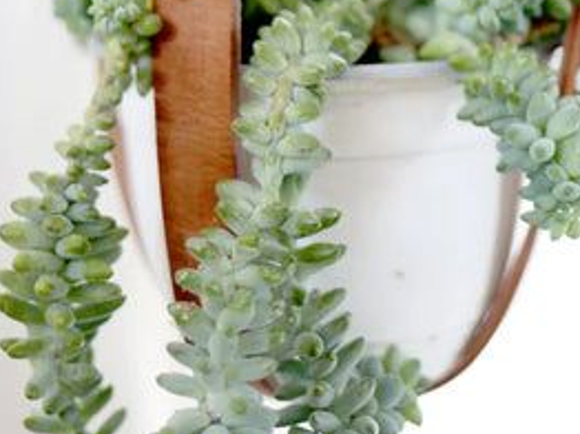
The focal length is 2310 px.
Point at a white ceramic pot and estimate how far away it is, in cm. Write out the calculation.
Location: (384, 207)
Opposite edges: (122, 109), (508, 251)
Size in the image = √((508 - 122)² + (251 - 109)²) = 411 px
True size ≈ 13.0 cm
Distance from the camera = focal length × true size / size in the image = 2310 × 13.0 / 411 = 73.1 cm
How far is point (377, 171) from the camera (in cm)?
72.2
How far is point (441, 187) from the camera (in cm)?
73.6
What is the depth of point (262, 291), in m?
0.65
